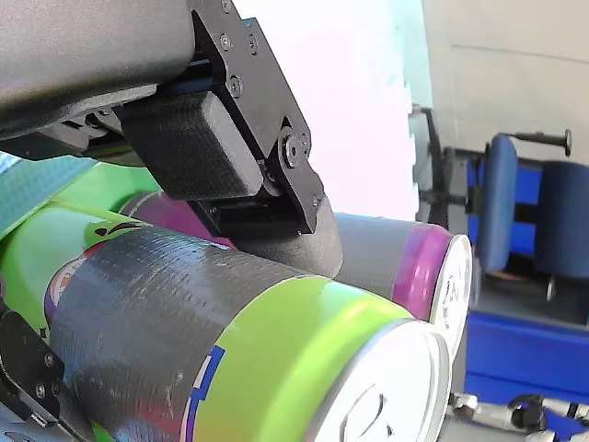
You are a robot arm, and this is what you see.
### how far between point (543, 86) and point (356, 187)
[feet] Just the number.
7.3

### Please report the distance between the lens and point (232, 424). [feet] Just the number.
0.4

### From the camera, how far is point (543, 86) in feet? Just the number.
7.4

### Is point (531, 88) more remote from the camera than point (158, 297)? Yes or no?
yes

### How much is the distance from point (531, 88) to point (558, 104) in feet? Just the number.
0.5

